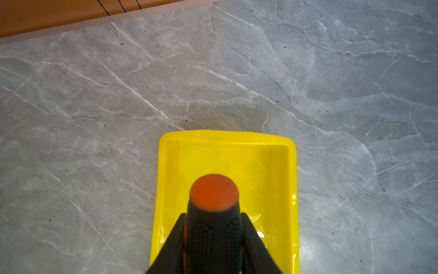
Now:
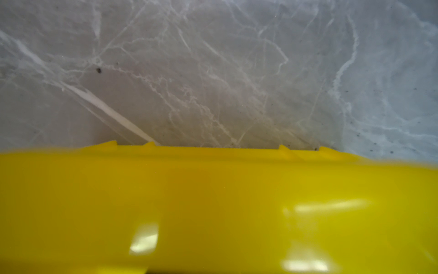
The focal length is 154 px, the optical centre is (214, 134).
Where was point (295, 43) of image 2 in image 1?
[249, 114]
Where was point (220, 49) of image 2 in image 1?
[226, 116]
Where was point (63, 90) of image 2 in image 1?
[173, 126]
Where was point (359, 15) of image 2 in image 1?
[267, 108]
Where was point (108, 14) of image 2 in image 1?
[191, 105]
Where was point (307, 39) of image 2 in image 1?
[252, 113]
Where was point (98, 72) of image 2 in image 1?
[186, 121]
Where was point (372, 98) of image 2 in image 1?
[275, 131]
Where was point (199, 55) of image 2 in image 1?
[219, 117]
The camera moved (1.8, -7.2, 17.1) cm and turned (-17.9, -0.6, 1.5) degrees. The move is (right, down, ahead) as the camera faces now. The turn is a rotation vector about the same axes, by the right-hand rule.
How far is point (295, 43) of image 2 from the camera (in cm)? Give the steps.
Same point in image 1: (249, 114)
Lens distortion: small, but non-square pixels can throw off triangulation
Estimated depth ≈ 8.7 cm
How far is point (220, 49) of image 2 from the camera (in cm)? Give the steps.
Same point in image 1: (226, 116)
Lens distortion: small, but non-square pixels can throw off triangulation
Estimated depth ≈ 8.9 cm
